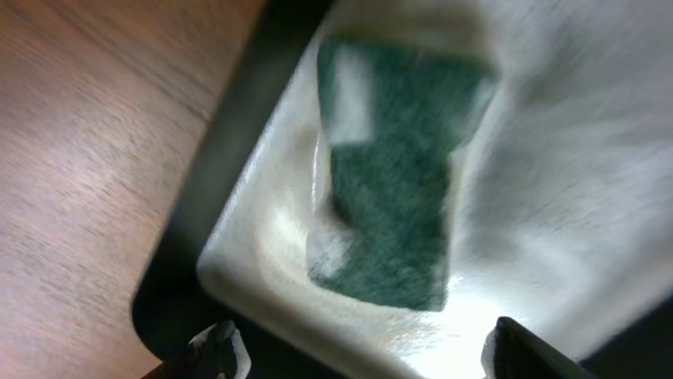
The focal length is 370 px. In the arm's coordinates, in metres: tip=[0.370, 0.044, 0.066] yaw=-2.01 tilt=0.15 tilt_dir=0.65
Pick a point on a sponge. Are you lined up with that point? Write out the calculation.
Sponge: pixel (391, 196)
Spot straight below the gripper: (380, 263)
Gap right in the picture: about 0.003 m
Gap up in the picture: about 0.025 m
Picture right, in the arm's axes = (cos(yaw), sin(yaw)) = (cos(-2.01), sin(-2.01)) = (-0.425, -0.905)
Picture up, in the arm's axes = (-sin(yaw), cos(yaw)) = (0.905, -0.425)
Move = gap right * picture right + gap up * picture up = 0.003 * (-0.425, -0.905) + 0.025 * (0.905, -0.425) = (0.021, -0.013) m
Target = tip + move = (0.370, 0.044) + (0.021, -0.013) = (0.391, 0.031) m
Length of the move = sqrt(0.021^2 + (-0.013)^2) = 0.025 m
Lined up (within 0.02 m)? 0.025 >= 0.02, so no
